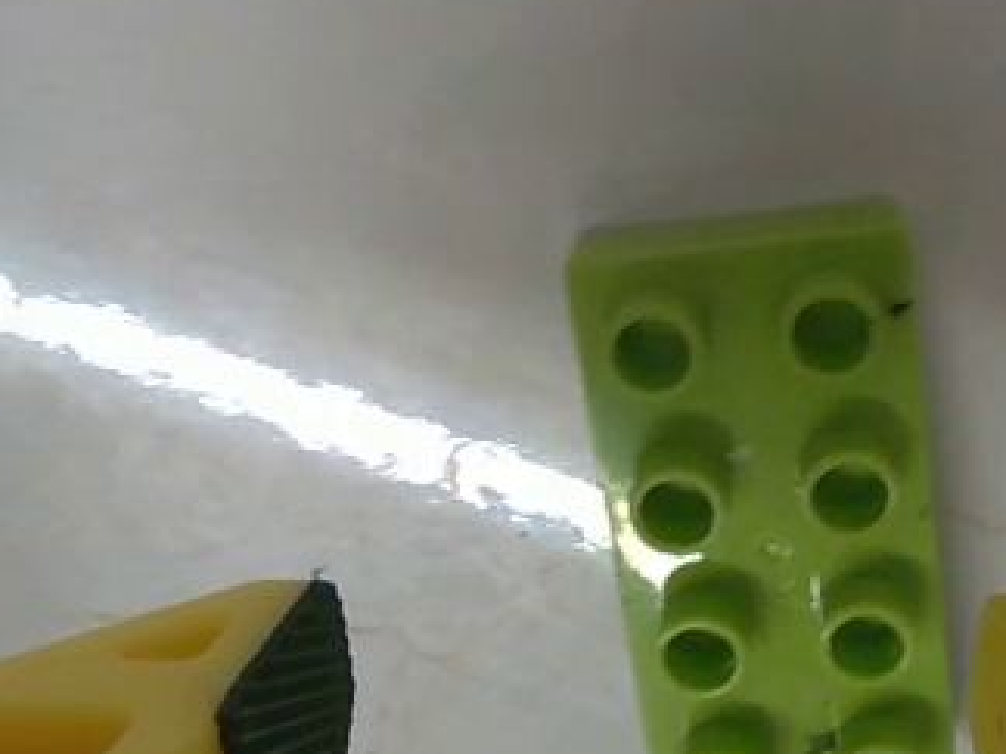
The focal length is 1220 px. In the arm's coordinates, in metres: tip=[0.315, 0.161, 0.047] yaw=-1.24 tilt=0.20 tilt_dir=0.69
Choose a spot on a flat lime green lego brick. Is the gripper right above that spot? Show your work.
Flat lime green lego brick: pixel (765, 516)
Spot straight below the gripper: (672, 506)
Gap right in the picture: about 0.009 m
Gap up in the picture: about -0.002 m
Picture right, in the arm's axes = (cos(yaw), sin(yaw)) = (cos(-1.24), sin(-1.24)) = (0.325, -0.946)
Picture up, in the arm's axes = (-sin(yaw), cos(yaw)) = (0.946, 0.325)
Move = gap right * picture right + gap up * picture up = 0.009 * (0.325, -0.946) + (-0.002) * (0.946, 0.325) = (0.001, -0.009) m
New position = tip + move = (0.315, 0.161) + (0.001, -0.009) = (0.316, 0.152) m
Distance to move = sqrt(0.001^2 + (-0.009)^2) = 0.009 m
Lined up (within 0.02 m)? 0.009 < 0.02, so yes
